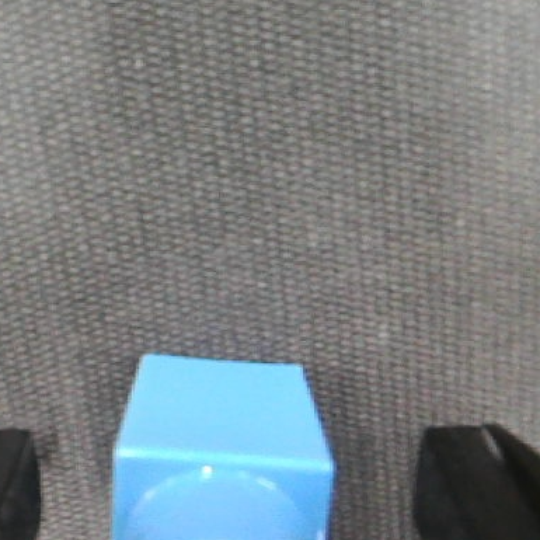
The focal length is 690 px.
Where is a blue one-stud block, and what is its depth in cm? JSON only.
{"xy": [218, 509], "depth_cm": 8.9}
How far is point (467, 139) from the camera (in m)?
0.119
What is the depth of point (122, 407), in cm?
13.5
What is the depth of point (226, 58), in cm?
11.8
